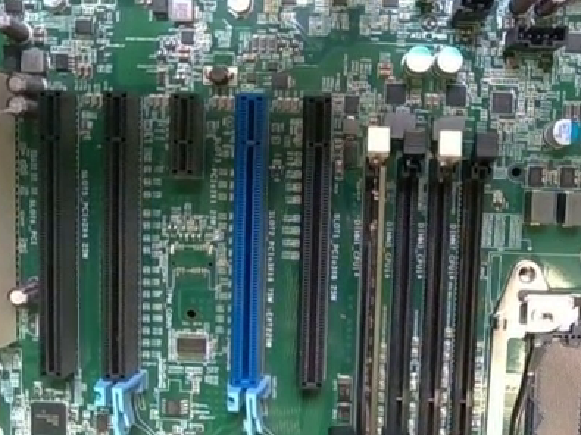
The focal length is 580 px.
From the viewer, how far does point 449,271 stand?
18.2 cm

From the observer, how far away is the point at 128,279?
0.189 metres

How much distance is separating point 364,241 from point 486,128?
53 mm

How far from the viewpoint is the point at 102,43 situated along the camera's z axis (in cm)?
18.9

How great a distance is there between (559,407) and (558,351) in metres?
0.019

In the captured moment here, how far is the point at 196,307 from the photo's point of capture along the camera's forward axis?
191 mm

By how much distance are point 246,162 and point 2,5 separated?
0.095m

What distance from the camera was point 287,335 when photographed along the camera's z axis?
18.9 centimetres

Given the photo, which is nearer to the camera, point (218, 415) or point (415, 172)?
point (415, 172)

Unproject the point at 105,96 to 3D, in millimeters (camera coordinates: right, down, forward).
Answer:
(-56, -37, 181)

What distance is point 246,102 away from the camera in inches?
6.97

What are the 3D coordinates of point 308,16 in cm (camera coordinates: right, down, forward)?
(0.6, -6.3, 18.4)

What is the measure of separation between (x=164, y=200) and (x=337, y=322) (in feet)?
0.225

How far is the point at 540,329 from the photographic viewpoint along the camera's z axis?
179 mm

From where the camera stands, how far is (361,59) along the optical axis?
0.599 feet

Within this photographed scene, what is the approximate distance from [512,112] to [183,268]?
0.117 meters

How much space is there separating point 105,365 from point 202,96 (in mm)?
92

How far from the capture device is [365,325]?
7.31 inches

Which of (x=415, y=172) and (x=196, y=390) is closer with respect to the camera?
(x=415, y=172)

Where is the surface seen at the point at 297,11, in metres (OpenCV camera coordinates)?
(0.002, -0.065, 0.184)
